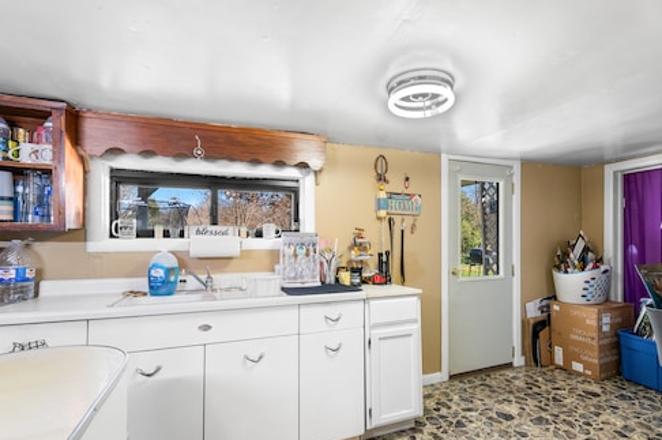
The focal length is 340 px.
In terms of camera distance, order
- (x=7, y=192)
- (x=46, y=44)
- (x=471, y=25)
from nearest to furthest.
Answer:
(x=471, y=25)
(x=46, y=44)
(x=7, y=192)

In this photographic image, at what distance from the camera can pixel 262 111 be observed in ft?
7.32

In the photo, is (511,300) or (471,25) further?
(511,300)

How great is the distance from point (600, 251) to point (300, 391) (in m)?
3.42

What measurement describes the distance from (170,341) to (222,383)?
0.35 m

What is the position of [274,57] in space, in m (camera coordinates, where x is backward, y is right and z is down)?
(-1.58, -0.24, -0.71)

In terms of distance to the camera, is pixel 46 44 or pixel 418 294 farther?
pixel 418 294

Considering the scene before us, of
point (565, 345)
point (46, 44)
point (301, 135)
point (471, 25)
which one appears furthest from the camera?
point (565, 345)

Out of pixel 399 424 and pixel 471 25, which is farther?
pixel 399 424

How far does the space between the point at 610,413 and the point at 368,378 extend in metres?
1.89

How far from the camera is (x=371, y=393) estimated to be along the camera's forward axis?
84.9 inches

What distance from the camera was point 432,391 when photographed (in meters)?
2.80

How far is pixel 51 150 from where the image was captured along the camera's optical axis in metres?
2.10

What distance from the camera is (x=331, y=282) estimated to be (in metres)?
2.60

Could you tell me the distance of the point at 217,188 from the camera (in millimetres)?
2608

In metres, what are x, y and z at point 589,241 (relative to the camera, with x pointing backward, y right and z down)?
(-3.47, 2.84, 0.24)

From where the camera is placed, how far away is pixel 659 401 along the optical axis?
2.39m

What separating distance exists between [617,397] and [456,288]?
1.52 m

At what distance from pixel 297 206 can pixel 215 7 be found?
1643 millimetres

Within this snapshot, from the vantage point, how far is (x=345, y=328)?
2139 millimetres

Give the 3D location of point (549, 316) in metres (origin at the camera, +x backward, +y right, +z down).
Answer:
(-3.37, 2.33, 1.03)

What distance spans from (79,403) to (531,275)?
370 cm

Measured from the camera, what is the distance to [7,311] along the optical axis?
5.85 ft
